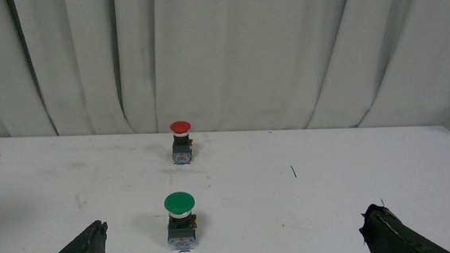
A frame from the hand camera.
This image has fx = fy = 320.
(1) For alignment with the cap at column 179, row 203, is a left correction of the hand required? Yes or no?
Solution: Yes
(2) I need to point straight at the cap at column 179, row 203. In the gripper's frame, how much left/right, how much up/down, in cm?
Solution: The gripper should go 3.1 centimeters left and 18.9 centimeters down.
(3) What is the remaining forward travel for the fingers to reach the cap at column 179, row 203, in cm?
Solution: The cap at column 179, row 203 is 23.9 centimeters ahead.
